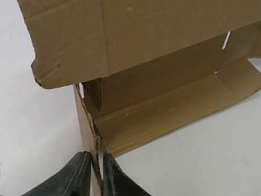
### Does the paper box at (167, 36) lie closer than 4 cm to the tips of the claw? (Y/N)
N

